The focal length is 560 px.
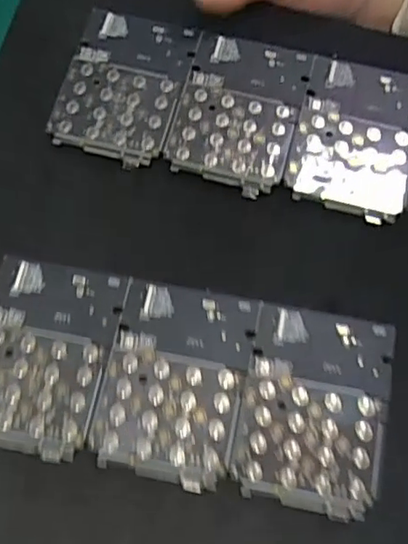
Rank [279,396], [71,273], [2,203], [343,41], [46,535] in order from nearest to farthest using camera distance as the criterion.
[46,535]
[279,396]
[71,273]
[2,203]
[343,41]

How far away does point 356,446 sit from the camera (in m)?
0.21

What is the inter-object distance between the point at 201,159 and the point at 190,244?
0.121ft

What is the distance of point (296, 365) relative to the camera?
22.5 centimetres

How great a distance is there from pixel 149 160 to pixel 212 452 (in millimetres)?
136

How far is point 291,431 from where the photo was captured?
0.21 metres

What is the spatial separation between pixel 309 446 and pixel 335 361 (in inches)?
1.45

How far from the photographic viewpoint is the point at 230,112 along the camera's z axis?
0.931ft

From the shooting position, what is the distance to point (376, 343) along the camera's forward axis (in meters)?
0.23

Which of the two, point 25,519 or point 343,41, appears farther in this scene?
point 343,41

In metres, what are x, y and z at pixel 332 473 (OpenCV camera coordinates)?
(0.049, 0.077, 0.203)

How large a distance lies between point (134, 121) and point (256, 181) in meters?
0.06

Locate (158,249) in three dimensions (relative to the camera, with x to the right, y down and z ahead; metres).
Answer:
(-0.022, -0.008, 0.277)

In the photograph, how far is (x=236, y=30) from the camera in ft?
1.01

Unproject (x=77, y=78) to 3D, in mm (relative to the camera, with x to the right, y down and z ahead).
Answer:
(-61, -85, 290)

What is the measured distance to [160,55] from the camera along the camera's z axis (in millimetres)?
298

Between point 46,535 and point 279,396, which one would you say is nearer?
point 46,535

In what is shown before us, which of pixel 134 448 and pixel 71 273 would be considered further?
pixel 71 273

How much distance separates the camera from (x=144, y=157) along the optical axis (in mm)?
271

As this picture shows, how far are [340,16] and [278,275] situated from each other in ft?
0.43

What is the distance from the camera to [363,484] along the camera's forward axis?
0.20 metres

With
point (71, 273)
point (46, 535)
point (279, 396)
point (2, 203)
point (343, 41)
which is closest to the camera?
point (46, 535)

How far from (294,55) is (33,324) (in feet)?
0.58
